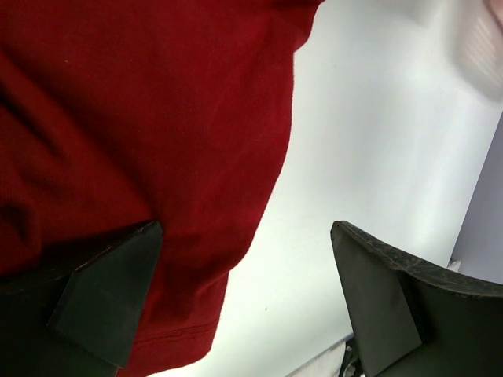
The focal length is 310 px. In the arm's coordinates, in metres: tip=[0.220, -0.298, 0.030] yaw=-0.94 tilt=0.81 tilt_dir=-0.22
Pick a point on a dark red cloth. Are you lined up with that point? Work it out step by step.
Dark red cloth: pixel (145, 110)
Where the gripper would land, going straight down: (223, 214)
Offset right in the image ≈ -0.034 m
Offset up in the image ≈ 0.057 m
Image right, in the arm's axes = (cos(yaw), sin(yaw)) = (cos(-0.94), sin(-0.94)) = (0.590, -0.808)
Image up, in the arm's axes = (-sin(yaw), cos(yaw)) = (0.808, 0.590)
Move = offset right × image right + offset up × image up = -0.034 × (0.590, -0.808) + 0.057 × (0.808, 0.590) = (0.026, 0.061) m
Goal = tip + move = (0.220, -0.298) + (0.026, 0.061) = (0.246, -0.237) m
Length of the move = √(0.026² + 0.061²) = 0.066 m
Lined up (within 0.02 m)? 0.066 ≥ 0.02, so no
